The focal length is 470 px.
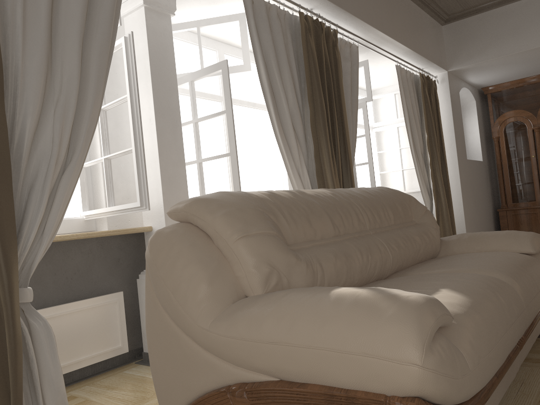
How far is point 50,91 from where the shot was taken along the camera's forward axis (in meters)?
1.90

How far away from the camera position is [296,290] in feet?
4.42

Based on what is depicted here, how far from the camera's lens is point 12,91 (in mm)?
1769

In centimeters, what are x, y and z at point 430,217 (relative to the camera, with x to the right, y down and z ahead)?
(94, 9, 276)

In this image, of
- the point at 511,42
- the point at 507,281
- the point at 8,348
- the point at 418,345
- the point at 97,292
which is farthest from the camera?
the point at 511,42

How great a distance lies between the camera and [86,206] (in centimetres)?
278

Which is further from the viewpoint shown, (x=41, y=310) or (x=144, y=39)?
(x=144, y=39)

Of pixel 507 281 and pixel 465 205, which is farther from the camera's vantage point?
pixel 465 205

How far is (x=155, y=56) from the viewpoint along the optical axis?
2.76 meters

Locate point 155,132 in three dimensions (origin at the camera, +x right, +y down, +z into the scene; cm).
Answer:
(-67, -41, 271)

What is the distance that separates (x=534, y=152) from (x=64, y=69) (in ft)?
20.6

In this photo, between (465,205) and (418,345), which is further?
(465,205)

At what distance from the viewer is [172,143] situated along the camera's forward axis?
9.17 feet

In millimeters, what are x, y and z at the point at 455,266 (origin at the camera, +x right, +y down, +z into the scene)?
(830, 284, 2094)

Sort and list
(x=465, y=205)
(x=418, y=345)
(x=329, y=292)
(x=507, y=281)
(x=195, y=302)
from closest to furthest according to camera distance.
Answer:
(x=418, y=345)
(x=329, y=292)
(x=195, y=302)
(x=507, y=281)
(x=465, y=205)

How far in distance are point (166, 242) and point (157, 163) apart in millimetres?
1208

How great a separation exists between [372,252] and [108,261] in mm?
1605

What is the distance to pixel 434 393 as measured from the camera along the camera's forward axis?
1027mm

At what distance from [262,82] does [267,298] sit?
6.34 feet

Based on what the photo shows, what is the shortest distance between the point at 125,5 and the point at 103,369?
84.1 inches

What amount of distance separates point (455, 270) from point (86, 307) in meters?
1.88

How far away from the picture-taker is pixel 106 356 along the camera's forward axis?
8.51 ft

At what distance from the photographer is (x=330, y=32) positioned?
142 inches
